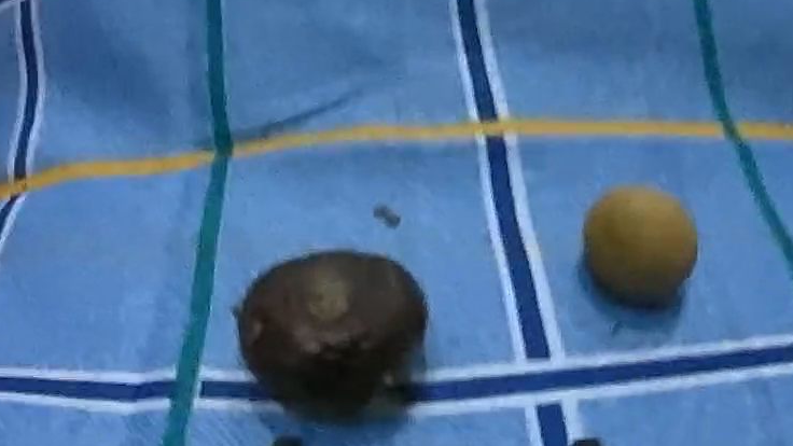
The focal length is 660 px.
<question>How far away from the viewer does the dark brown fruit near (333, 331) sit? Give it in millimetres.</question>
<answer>The depth is 123 mm.</answer>
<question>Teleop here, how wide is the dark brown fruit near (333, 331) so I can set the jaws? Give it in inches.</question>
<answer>Just about 1.5 in.</answer>
